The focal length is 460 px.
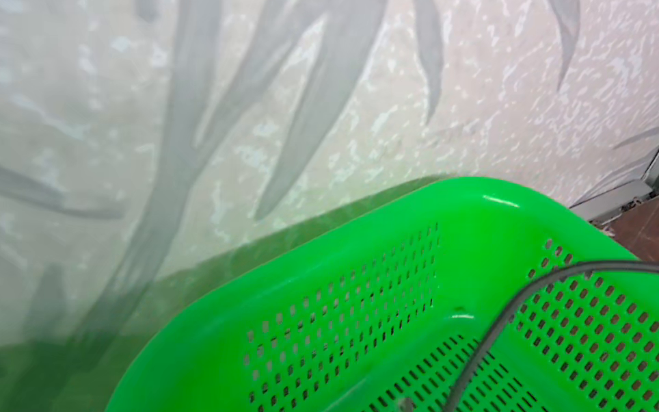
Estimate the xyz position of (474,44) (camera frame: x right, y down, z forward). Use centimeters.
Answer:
(8.8, -9.1, 26.2)

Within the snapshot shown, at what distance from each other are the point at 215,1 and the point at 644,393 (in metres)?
0.294

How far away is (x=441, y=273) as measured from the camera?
29.9 cm

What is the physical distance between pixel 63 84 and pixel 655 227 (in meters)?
0.474

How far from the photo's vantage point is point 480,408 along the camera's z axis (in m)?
0.276

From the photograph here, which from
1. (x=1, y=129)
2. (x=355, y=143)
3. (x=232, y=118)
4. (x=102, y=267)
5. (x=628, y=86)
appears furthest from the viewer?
(x=628, y=86)

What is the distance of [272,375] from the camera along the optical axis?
0.238 metres

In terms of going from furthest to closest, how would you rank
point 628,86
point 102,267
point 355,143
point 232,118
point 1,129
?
point 628,86
point 355,143
point 102,267
point 232,118
point 1,129

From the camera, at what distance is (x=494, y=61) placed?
10.93 inches

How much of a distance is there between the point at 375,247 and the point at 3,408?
0.199m

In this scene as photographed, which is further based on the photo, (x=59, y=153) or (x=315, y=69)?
(x=315, y=69)

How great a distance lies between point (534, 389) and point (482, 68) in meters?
0.198

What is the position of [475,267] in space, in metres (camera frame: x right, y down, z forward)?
(0.100, 0.039, 0.301)

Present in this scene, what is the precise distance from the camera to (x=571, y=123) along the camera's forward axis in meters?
0.365

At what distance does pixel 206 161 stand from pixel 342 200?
0.293 ft

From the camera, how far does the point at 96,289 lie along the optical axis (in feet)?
0.828

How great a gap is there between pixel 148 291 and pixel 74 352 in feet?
0.147

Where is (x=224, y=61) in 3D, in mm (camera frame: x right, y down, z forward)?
(-43, -58, 207)

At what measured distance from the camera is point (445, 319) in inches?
12.43

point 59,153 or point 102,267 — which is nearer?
point 59,153

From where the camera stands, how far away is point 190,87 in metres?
0.209

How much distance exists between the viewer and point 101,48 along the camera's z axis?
7.31 inches

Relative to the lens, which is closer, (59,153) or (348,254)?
(59,153)
